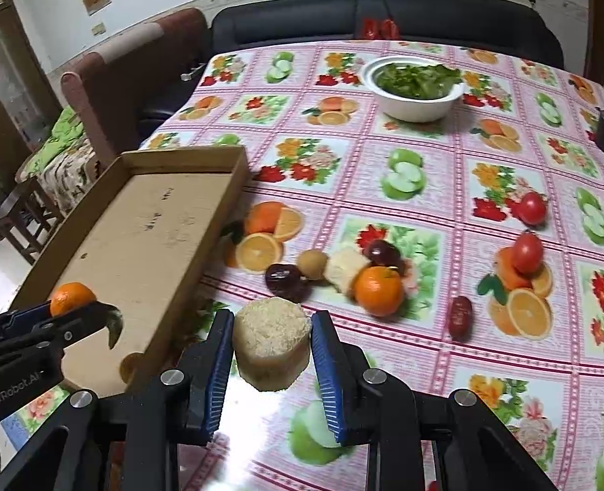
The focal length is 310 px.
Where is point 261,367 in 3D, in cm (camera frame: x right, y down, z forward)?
(-1.4, 4.5, 10.8)

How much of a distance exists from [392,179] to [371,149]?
58 millimetres

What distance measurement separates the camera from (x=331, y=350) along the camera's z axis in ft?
0.306

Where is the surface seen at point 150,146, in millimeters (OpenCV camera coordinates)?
(-251, -167, 455)

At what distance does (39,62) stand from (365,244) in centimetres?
358.8

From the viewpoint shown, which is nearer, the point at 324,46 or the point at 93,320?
the point at 93,320

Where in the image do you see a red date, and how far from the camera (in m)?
[461, 316], 0.192 m

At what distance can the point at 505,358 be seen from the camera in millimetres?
181

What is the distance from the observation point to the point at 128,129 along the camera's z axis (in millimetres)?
1247

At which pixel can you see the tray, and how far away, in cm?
(146, 244), 29.9 cm

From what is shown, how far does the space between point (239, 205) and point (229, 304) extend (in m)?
0.120

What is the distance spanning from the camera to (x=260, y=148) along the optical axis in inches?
15.45

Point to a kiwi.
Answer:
(311,264)

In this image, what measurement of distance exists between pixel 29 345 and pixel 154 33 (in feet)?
5.512

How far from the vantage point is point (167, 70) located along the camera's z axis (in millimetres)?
1339

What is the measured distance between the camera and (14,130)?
5.976ft

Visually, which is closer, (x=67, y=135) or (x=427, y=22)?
(x=427, y=22)

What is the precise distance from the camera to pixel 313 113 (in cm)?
43.1

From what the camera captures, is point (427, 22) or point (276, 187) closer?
point (276, 187)

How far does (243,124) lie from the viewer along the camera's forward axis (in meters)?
0.438
